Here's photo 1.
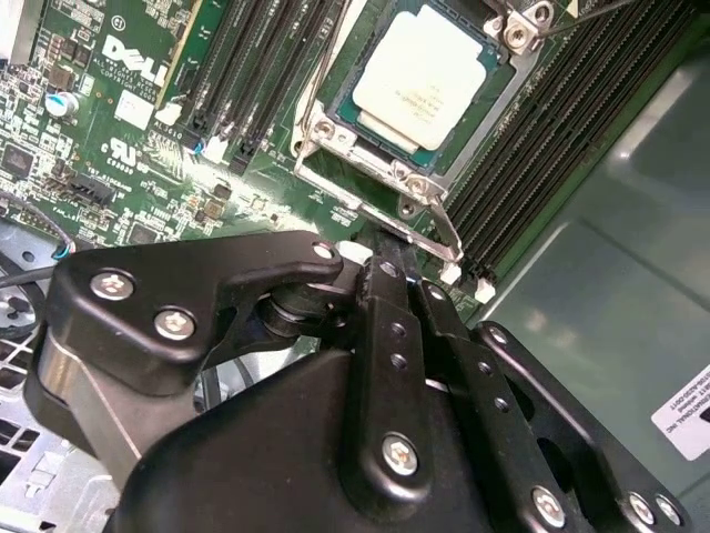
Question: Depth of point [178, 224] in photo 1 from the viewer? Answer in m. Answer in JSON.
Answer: {"answer_m": 0.205}

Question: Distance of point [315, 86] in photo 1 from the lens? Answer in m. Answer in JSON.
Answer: {"answer_m": 0.178}

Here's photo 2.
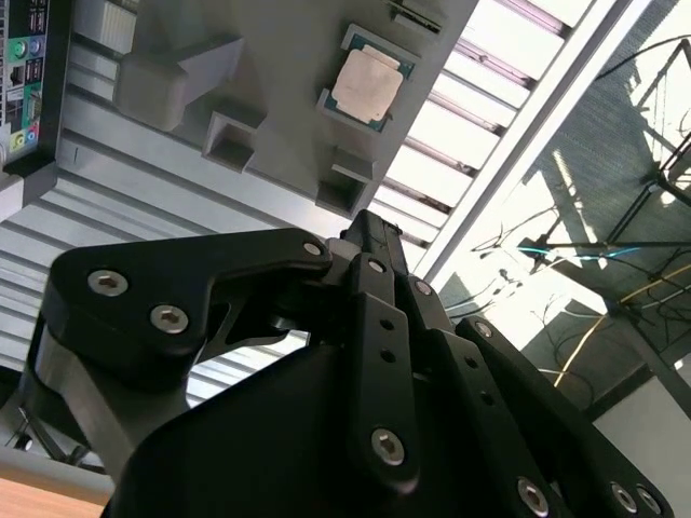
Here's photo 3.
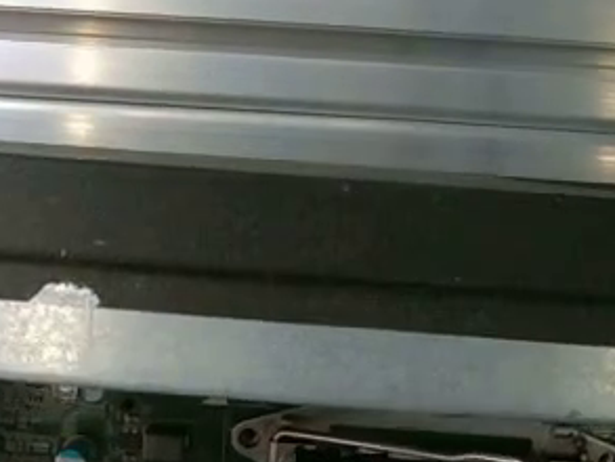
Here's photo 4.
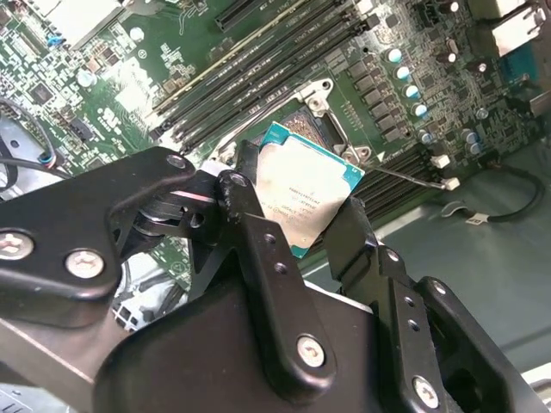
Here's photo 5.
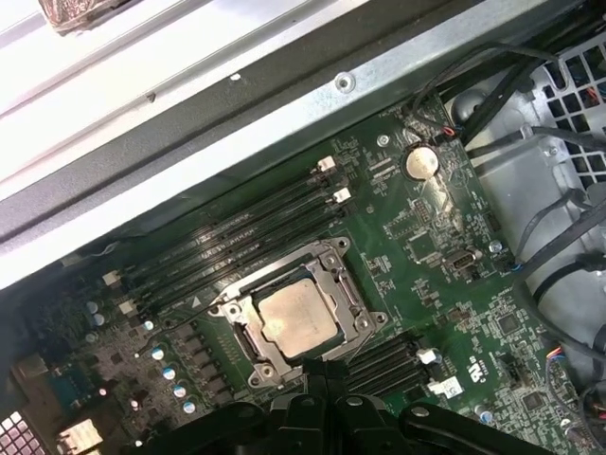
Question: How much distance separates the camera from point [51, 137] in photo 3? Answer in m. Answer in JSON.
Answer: {"answer_m": 0.241}

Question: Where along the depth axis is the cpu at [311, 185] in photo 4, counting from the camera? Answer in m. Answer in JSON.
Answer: {"answer_m": 0.143}

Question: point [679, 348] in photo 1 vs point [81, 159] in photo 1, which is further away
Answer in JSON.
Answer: {"answer": "point [81, 159] in photo 1"}

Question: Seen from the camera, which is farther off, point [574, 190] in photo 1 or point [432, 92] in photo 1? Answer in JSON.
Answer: {"answer": "point [574, 190] in photo 1"}

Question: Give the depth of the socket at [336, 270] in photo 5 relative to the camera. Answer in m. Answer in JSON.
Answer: {"answer_m": 0.243}

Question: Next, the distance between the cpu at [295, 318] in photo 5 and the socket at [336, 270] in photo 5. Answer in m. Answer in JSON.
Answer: {"answer_m": 0.040}

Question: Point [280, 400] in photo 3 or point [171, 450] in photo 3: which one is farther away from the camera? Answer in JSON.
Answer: {"answer": "point [171, 450] in photo 3"}

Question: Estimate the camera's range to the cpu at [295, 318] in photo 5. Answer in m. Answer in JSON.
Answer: {"answer_m": 0.242}

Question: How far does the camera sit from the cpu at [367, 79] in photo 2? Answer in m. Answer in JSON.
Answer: {"answer_m": 0.308}

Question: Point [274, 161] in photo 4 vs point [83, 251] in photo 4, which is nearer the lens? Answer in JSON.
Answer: {"answer": "point [83, 251] in photo 4"}

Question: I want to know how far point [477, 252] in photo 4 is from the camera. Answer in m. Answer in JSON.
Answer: {"answer_m": 0.208}

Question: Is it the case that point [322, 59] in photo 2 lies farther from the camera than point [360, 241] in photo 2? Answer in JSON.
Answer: {"answer": true}

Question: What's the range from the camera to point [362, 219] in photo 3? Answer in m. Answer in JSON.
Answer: {"answer_m": 0.067}

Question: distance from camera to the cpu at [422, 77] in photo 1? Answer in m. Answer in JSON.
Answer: {"answer_m": 0.174}

